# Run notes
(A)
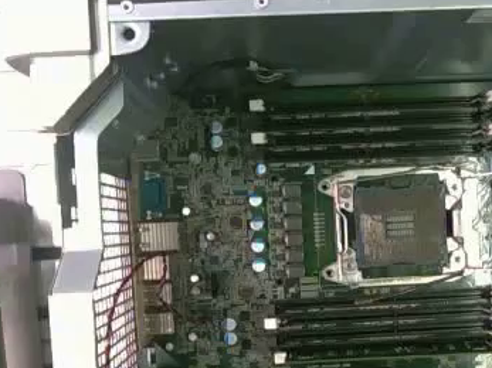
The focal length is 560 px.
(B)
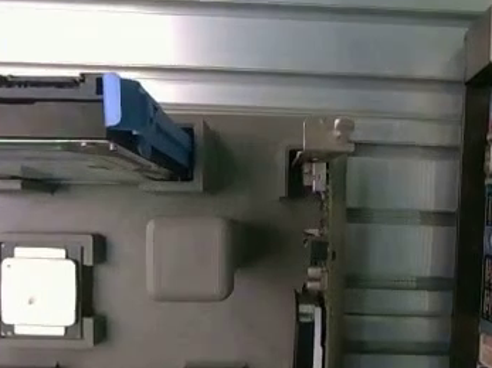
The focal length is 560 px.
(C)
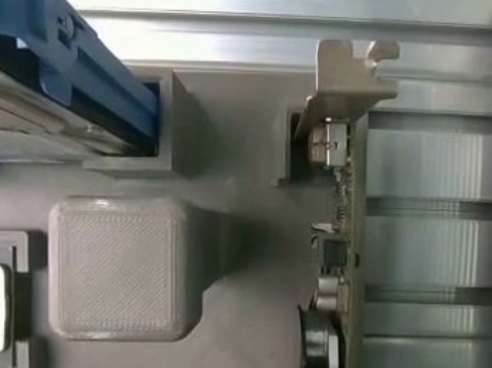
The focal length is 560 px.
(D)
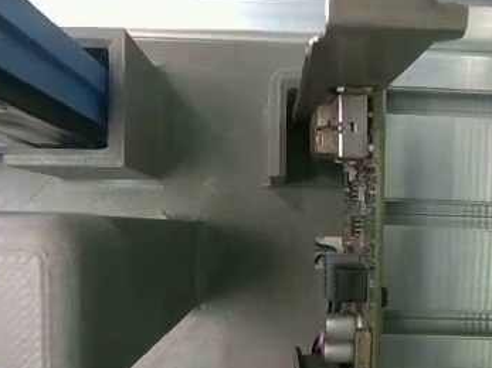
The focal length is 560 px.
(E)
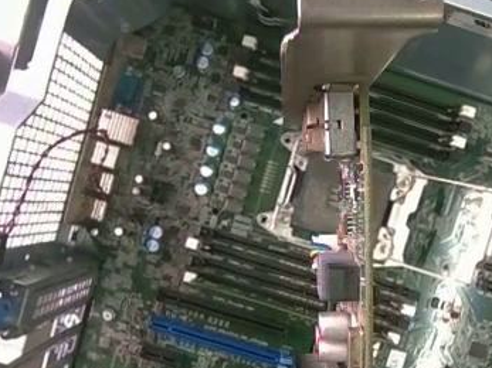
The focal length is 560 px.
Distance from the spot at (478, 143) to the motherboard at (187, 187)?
around 20 cm

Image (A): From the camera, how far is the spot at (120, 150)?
around 29 cm

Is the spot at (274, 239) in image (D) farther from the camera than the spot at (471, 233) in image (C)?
no

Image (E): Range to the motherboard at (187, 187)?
around 38 cm

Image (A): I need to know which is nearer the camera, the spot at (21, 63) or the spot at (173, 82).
the spot at (21, 63)

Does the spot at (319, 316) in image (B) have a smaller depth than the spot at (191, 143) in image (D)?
no

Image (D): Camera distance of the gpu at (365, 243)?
around 12 cm

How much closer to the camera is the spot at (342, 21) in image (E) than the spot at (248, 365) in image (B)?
22 cm

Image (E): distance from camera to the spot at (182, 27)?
around 39 cm

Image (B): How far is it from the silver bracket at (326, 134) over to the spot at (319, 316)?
around 9 cm

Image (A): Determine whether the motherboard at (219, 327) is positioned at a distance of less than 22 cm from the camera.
no

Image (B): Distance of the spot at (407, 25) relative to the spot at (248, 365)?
around 22 cm

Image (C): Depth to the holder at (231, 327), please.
around 25 cm

